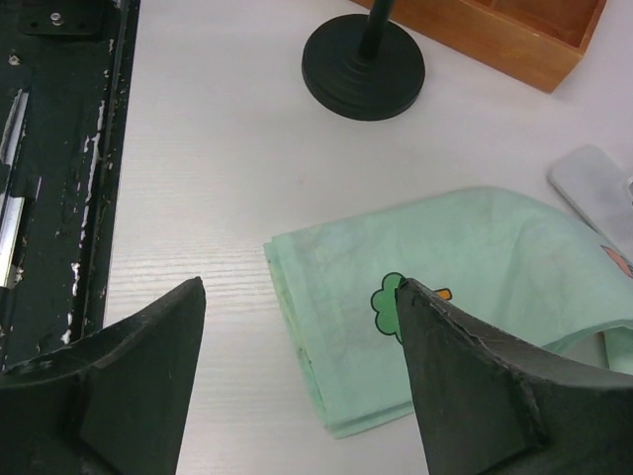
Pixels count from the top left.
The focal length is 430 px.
### What distance lies between the white folding stand seen at column 614, row 202 and the tips of the gripper in inches?
13.0 in.

